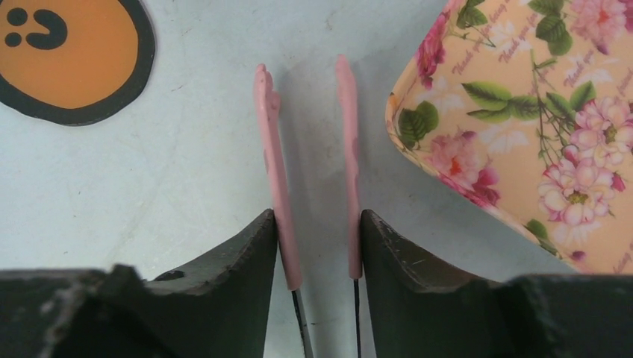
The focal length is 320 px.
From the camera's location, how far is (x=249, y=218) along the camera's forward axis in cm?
15.3

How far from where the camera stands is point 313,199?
0.156 m

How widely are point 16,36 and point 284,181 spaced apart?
0.151 metres

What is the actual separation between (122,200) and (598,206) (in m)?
0.233

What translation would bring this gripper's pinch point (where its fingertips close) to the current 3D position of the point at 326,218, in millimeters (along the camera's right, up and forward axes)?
(4, -1, 6)

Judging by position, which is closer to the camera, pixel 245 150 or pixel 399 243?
pixel 399 243

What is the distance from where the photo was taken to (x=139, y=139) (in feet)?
0.511

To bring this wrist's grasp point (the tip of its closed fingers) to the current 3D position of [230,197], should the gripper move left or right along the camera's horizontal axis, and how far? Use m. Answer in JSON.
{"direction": "left", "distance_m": 0.042}

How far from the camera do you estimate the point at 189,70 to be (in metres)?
0.162

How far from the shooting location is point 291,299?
149 millimetres

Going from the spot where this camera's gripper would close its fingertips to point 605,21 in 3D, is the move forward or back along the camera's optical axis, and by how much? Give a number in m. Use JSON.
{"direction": "forward", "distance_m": 0.023}

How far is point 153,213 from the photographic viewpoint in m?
0.151

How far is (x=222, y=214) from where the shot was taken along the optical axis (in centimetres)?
15.3

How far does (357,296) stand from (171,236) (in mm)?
92

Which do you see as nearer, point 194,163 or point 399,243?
point 399,243

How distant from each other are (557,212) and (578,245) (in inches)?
0.73

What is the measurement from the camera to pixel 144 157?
0.155 m

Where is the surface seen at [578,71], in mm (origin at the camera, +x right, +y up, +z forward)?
(137, 57, 168)

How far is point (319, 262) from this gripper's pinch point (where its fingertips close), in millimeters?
21

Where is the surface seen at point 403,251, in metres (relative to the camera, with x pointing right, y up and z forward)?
(0.025, -0.021, 0.094)

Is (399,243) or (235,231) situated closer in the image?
(399,243)

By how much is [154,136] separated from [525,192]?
185mm

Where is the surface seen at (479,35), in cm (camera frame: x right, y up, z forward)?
(8.5, 7.7, 16.9)

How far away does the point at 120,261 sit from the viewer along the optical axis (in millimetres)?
148
